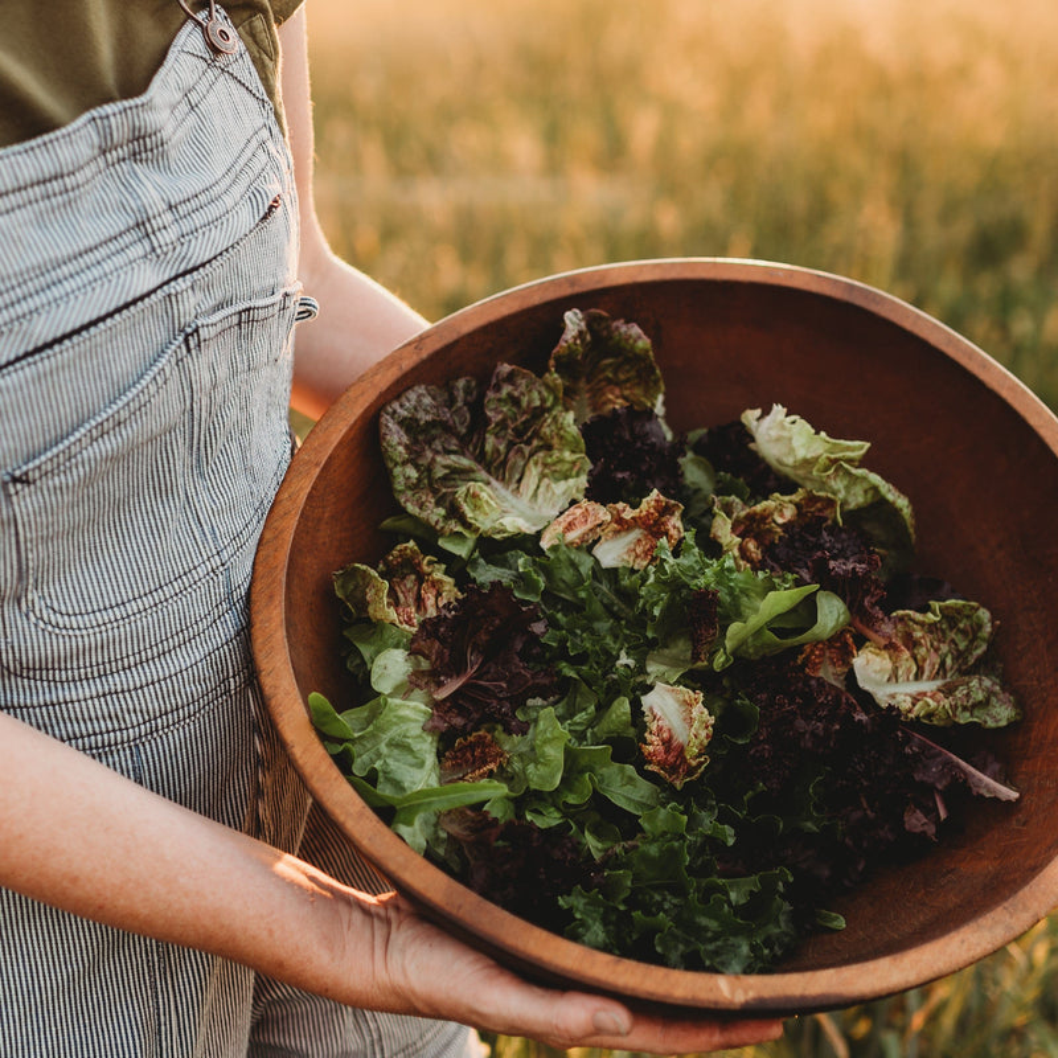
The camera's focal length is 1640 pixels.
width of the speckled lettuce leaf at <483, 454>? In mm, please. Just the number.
85
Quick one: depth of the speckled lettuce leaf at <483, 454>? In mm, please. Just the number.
694
